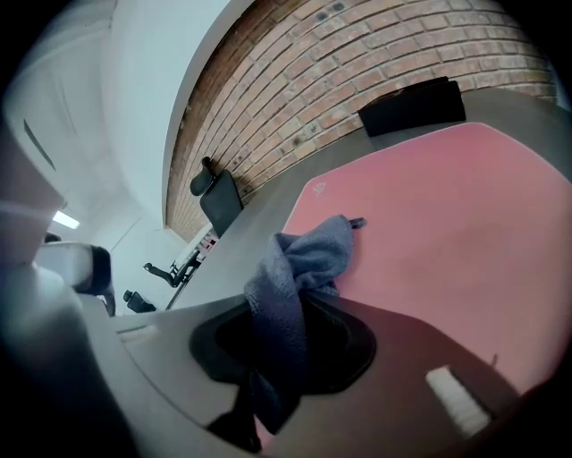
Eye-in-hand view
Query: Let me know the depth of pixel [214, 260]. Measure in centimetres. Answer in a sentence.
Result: Pixel [214, 260] sits about 37.3 cm away.
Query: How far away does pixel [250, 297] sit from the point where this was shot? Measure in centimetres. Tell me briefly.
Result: 8.3 cm, roughly.
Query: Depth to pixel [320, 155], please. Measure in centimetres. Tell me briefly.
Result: 47.5 cm.
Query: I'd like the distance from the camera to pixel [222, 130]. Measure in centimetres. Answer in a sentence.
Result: That's 63.4 cm.
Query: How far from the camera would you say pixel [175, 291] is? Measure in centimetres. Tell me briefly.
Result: Depth: 285.4 cm.
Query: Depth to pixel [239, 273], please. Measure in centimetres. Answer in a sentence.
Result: It's 23.3 cm away.
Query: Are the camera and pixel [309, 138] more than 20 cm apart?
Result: Yes.
